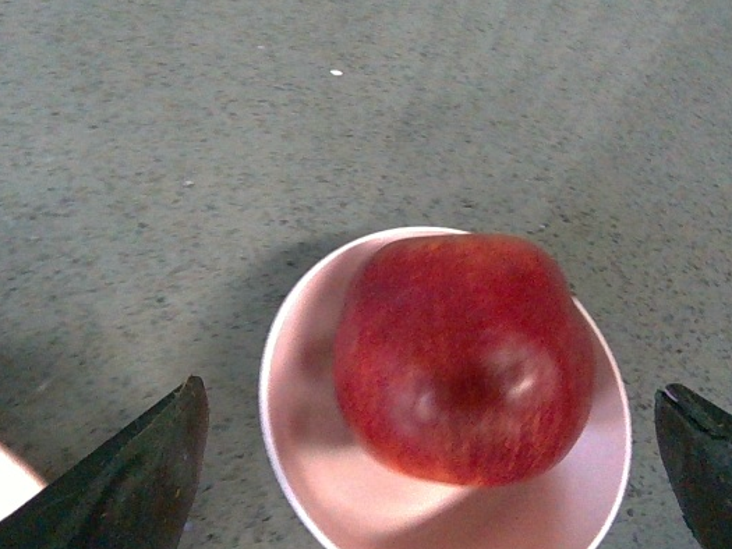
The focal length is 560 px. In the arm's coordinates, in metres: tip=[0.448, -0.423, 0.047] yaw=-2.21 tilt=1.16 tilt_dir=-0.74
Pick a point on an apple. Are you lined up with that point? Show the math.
Apple: pixel (464, 362)
Where the gripper would land if lowered straight down: (331, 521)
Offset right in the picture ≈ 0.021 m
Offset up in the picture ≈ 0.024 m
Picture right, in the arm's axes = (cos(yaw), sin(yaw)) = (cos(-2.21), sin(-2.21)) = (-0.597, -0.803)
Picture up, in the arm's axes = (-sin(yaw), cos(yaw)) = (0.803, -0.597)
Move = offset right * picture right + offset up * picture up = 0.021 * (-0.597, -0.803) + 0.024 * (0.803, -0.597) = (0.007, -0.031) m
Goal = tip + move = (0.448, -0.423) + (0.007, -0.031) = (0.455, -0.454) m
Distance to move = sqrt(0.007^2 + (-0.031)^2) = 0.032 m
Lined up (within 0.02 m)? 0.032 >= 0.02, so no
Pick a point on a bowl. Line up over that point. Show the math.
Bowl: pixel (446, 546)
Where the gripper would land if lowered straight down: (331, 521)
Offset right in the picture ≈ 0.037 m
Offset up in the picture ≈ -0.006 m
Picture right, in the arm's axes = (cos(yaw), sin(yaw)) = (cos(-2.21), sin(-2.21)) = (-0.597, -0.803)
Picture up, in the arm's axes = (-sin(yaw), cos(yaw)) = (0.803, -0.597)
Move = offset right * picture right + offset up * picture up = 0.037 * (-0.597, -0.803) + (-0.006) * (0.803, -0.597) = (-0.027, -0.026) m
Goal = tip + move = (0.448, -0.423) + (-0.027, -0.026) = (0.421, -0.449) m
Distance to move = sqrt((-0.027)^2 + (-0.026)^2) = 0.037 m
Already lined up (within 0.02 m)? 0.037 >= 0.02, so no
